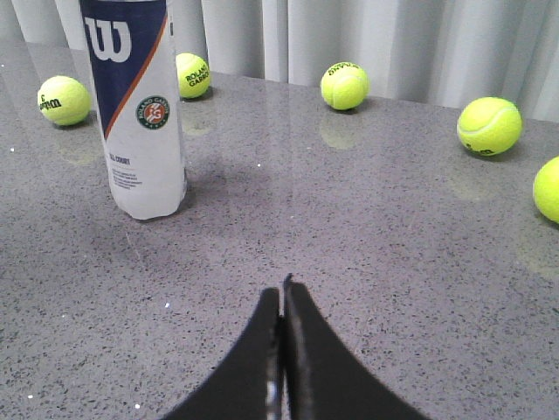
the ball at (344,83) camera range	23.6 inches.
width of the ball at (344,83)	2.7 inches.
